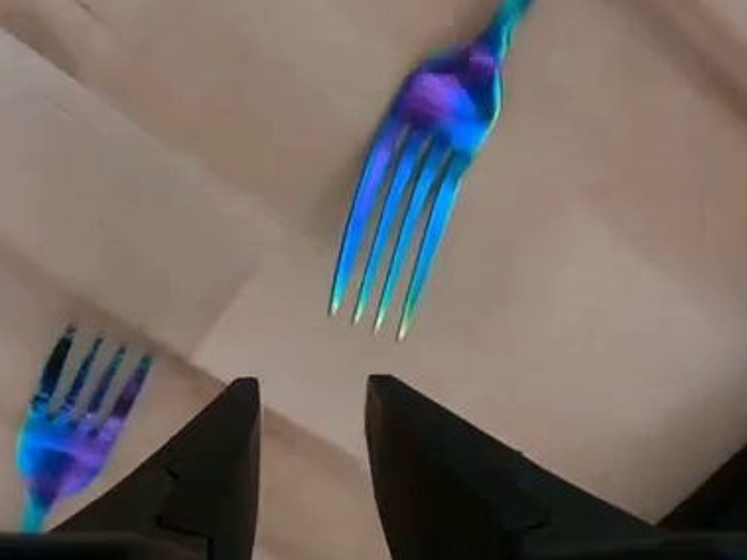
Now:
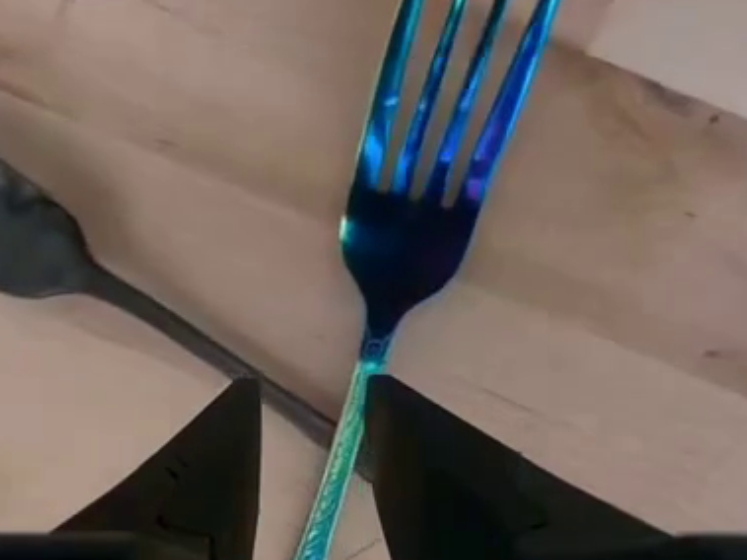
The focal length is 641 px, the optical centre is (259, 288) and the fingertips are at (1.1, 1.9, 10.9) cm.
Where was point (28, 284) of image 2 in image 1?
out of view
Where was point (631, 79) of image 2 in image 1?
[214, 380]
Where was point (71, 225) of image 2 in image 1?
out of view
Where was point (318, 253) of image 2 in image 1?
[0, 447]
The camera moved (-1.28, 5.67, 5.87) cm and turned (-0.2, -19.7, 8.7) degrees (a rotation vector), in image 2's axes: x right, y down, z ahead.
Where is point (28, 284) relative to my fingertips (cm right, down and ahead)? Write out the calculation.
In image 1: out of view, so can't triangulate
Depth ~ 13.5 cm
Right of the camera = (x - centre x) * depth / focal length = (28 - 259) * 13.5 / 641 = -4.9 cm
Down from the camera = (y - centre y) * depth / focal length = (284 - 288) * 13.5 / 641 = -0.1 cm
Offset = (right, down, depth) - fingertips = (-4.9, -0.1, 13.5) - (1.1, 1.9, 10.9) = (-6.0, -2.0, 2.6) cm
Would the fingertips close on that exact spot? no
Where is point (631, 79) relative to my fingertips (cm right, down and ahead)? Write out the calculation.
In image 1: (214, 380)
Lens distortion: small
With the camera's turn undone = (214, 380) rotated by (0.2, 19.7, -8.7) degrees = (453, 370)
Shift in y = 370 - 79 = 291 px
Pixels from centre = 370 - 288 = 82 px
Depth = (focal length * move down - pixels from centre * move ahead) / shift = (641 * 5.67 - 82 * 5.87) / 291 = (3634.47 - 481.34) / 291 = 3153.13 / 291 = 10.8 cm
Right of the camera = (x - centre x) * depth / focal length = (631 - 259) * 10.8 / 641 = 6.3 cm
Down from the camera = (y - centre y) * depth / focal length = (79 - 288) * 10.8 / 641 = -3.5 cm
Offset = (right, down, depth) - fingertips = (6.3, -3.5, 10.8) - (1.1, 1.9, 10.9) = (5.2, -5.4, -0.1) cm
Would the fingertips close on that exact spot? no
